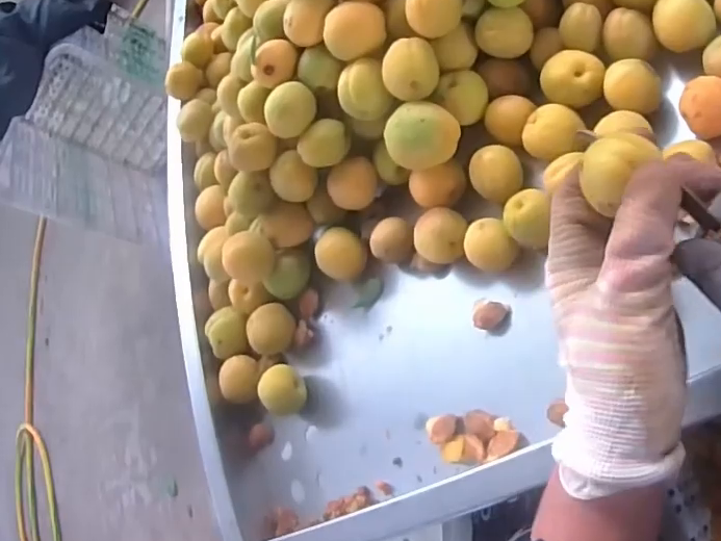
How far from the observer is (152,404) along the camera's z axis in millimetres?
1419

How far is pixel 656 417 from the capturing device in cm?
23.9

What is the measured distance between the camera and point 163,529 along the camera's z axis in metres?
1.33

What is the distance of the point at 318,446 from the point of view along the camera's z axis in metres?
0.56

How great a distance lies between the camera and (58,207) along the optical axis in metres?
1.17

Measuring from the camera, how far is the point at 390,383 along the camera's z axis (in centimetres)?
51.5

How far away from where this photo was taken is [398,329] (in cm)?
52.2

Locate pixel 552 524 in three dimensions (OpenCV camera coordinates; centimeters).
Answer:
(8.2, 11.9, 27.1)

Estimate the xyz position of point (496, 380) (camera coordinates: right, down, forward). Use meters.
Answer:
(0.100, 0.082, 0.462)

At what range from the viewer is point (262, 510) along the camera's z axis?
58.5 centimetres

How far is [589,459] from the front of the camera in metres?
0.25
